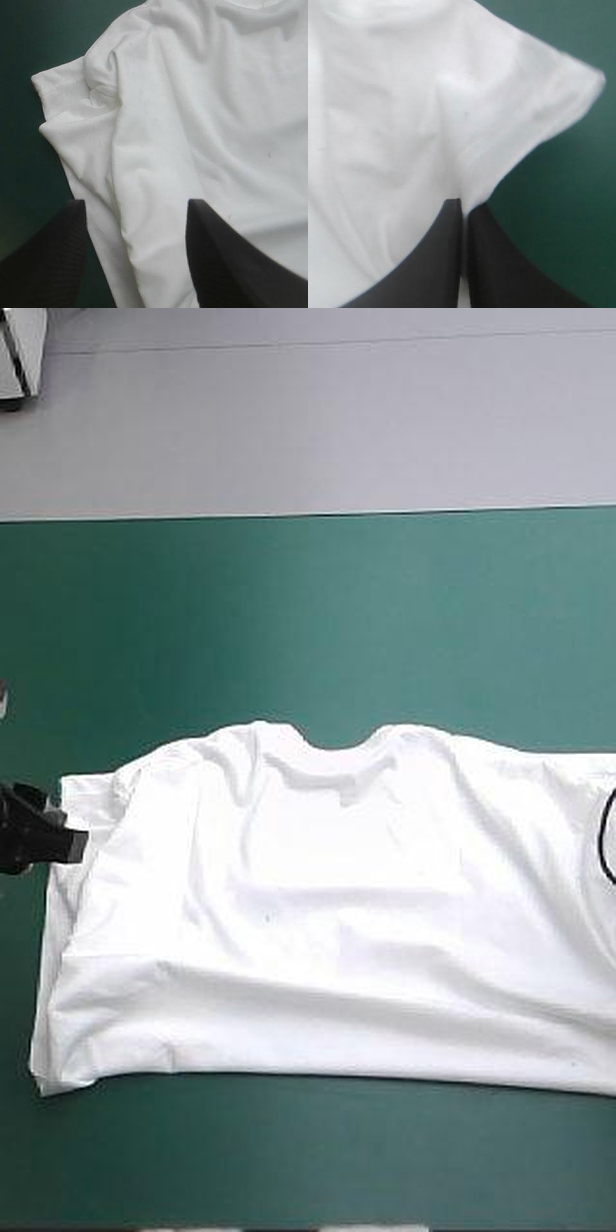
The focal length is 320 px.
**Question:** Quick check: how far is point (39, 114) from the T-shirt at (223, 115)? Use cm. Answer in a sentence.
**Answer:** Measured point to point, point (39, 114) and the T-shirt at (223, 115) are 18.3 centimeters apart.

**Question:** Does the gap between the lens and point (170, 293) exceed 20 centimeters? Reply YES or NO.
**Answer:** YES.

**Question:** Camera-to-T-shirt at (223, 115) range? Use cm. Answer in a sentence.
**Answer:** The camera sees the T-shirt at (223, 115) at a depth of 32.2 centimeters.

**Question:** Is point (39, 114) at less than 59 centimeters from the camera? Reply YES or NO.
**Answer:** YES.

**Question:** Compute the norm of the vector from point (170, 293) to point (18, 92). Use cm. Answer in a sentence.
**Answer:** From point (170, 293) to point (18, 92) it is 23.0 centimeters.

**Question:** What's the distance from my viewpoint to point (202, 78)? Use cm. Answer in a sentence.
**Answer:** The distance from the camera to point (202, 78) comes out to 32.5 centimeters.

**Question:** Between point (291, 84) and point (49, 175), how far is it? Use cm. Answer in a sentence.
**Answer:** The segment joining point (49, 175) and point (291, 84) has a length of 26.0 centimeters.

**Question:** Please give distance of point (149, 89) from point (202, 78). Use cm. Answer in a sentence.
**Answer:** Taking depth into account, point (149, 89) and point (202, 78) are 5.9 centimeters apart.

